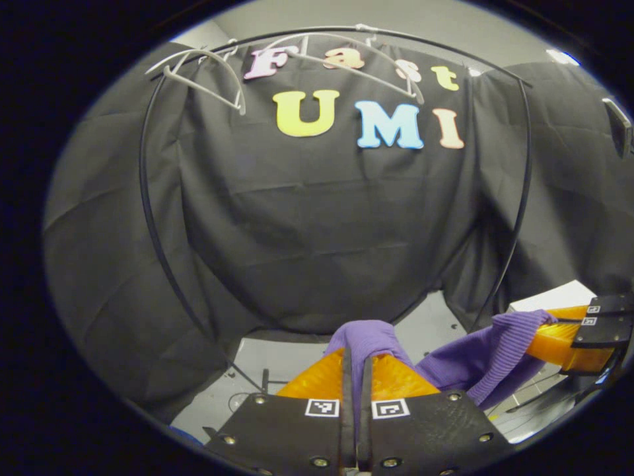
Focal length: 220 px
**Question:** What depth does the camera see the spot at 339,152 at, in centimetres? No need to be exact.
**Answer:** ~89 centimetres.

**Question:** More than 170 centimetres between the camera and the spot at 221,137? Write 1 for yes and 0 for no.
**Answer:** 0

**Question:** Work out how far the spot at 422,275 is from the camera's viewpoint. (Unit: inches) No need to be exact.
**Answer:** ~46 inches.

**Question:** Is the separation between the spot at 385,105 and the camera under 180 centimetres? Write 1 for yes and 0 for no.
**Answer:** 1

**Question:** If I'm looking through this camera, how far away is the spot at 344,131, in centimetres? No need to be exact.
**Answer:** ~87 centimetres.

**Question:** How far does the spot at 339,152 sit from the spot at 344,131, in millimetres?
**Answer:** ~122 millimetres.

